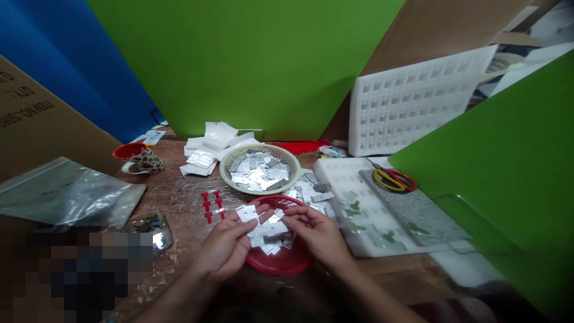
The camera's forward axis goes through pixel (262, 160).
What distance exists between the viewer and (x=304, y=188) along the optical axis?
44.8 centimetres

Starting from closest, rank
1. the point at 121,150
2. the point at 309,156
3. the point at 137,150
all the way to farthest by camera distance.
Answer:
1. the point at 121,150
2. the point at 137,150
3. the point at 309,156

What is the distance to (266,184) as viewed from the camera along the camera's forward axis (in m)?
0.405

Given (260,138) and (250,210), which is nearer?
(250,210)

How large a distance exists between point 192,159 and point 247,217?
1.101 ft

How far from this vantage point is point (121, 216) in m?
0.353

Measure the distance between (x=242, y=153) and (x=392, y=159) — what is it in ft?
1.649

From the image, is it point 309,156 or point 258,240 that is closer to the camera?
point 258,240

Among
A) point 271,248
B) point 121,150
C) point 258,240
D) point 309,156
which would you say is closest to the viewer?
point 258,240

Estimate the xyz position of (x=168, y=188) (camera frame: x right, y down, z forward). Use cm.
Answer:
(-29.2, 11.6, 43.8)

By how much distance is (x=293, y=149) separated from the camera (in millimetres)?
613

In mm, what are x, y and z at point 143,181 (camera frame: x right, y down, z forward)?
(-383, 88, 451)

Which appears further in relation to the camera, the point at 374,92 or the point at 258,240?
the point at 374,92

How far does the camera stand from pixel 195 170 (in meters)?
0.464

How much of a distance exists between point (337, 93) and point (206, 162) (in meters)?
0.528

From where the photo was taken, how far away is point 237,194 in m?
0.435

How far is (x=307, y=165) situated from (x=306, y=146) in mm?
151

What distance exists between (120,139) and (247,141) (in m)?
0.475

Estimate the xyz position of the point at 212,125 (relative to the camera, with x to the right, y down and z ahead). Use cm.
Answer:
(-18.4, -16.7, 50.9)

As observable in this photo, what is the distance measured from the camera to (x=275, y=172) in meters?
0.438

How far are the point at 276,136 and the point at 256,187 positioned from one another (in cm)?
34.3

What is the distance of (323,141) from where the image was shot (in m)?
0.661

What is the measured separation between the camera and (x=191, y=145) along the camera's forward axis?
51.9 centimetres
